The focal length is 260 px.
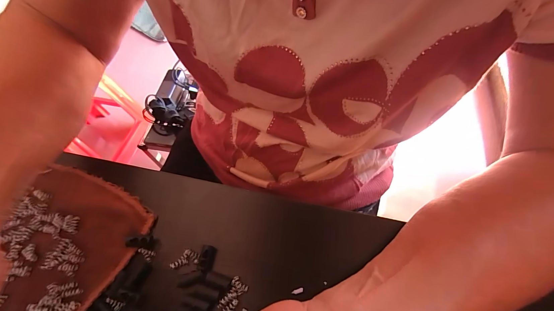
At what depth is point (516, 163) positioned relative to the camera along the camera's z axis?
7.68 inches

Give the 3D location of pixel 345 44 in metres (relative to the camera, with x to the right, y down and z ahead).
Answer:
(0.055, -0.088, 0.207)

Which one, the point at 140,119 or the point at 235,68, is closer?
the point at 235,68

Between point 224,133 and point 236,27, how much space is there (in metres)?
0.162

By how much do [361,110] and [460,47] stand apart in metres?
0.087

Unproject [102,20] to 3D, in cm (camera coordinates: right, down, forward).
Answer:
(-17.1, -13.2, 25.5)

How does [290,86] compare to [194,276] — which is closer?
[194,276]

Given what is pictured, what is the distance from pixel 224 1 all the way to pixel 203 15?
22 mm

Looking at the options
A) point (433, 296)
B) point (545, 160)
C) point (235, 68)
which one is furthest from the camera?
point (235, 68)

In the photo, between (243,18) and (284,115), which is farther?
(284,115)

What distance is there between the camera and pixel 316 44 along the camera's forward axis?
8.78 inches

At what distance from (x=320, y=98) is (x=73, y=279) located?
253 mm

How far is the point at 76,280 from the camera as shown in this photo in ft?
0.644

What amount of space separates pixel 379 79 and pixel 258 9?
0.391ft

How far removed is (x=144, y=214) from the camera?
0.729 feet

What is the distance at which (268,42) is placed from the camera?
236mm

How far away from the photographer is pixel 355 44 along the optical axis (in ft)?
0.665

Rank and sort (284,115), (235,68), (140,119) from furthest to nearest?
(140,119)
(284,115)
(235,68)

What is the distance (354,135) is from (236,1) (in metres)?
0.165

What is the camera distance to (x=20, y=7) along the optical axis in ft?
0.751

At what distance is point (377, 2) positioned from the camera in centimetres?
18.4

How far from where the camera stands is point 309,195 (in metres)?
0.354

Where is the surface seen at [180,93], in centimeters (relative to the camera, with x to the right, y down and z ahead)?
(-33.2, -21.6, 89.5)
